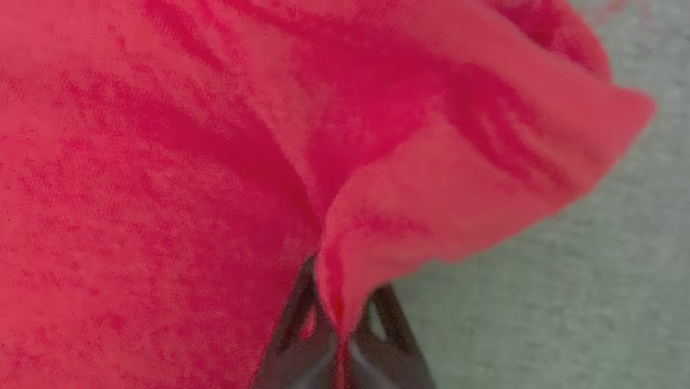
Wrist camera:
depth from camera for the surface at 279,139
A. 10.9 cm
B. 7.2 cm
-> A.
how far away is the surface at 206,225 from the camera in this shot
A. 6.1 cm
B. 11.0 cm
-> B.
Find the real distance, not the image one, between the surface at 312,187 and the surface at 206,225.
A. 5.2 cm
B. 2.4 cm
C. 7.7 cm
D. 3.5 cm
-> B.
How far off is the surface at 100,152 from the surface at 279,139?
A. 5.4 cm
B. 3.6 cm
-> B.
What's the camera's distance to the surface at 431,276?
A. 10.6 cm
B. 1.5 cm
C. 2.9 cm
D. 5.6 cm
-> A.
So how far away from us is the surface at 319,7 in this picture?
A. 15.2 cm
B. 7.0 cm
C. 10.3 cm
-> C.
